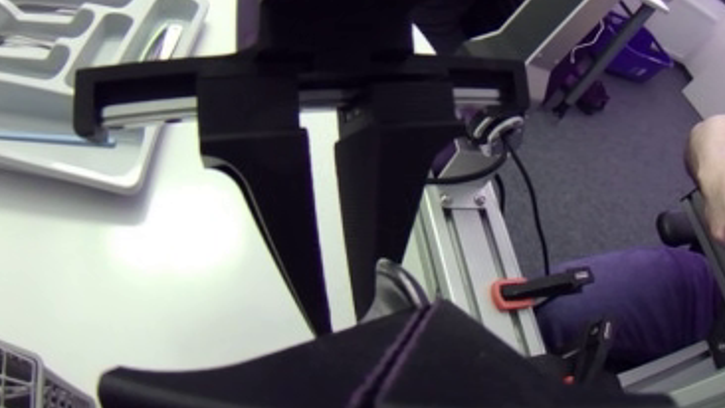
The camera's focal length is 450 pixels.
**Question:** Hey, which is nearer the camera, the spot at pixel (638,268) or the spot at pixel (405,159)?
A. the spot at pixel (638,268) B. the spot at pixel (405,159)
**Answer:** B

**Question:** What distance separates the spot at pixel (563,127) from the spot at pixel (436,141)?
A. 79.7 inches B. 38.1 inches
**Answer:** A

**Question:** Is the spot at pixel (611,218) or the spot at pixel (212,151) the nearer one?
A. the spot at pixel (611,218) B. the spot at pixel (212,151)
**Answer:** B

**Question:** Need depth of the spot at pixel (444,135) from the camera.
A. 8.5 inches B. 5.5 inches
**Answer:** B

**Question:** Estimate the true distance between the spot at pixel (405,159) and the spot at pixel (444,135).
**Answer:** 0.6 inches

**Question:** Compare the depth of the spot at pixel (563,127) and the spot at pixel (436,141). Which is farther?
A. the spot at pixel (436,141) B. the spot at pixel (563,127)
**Answer:** B

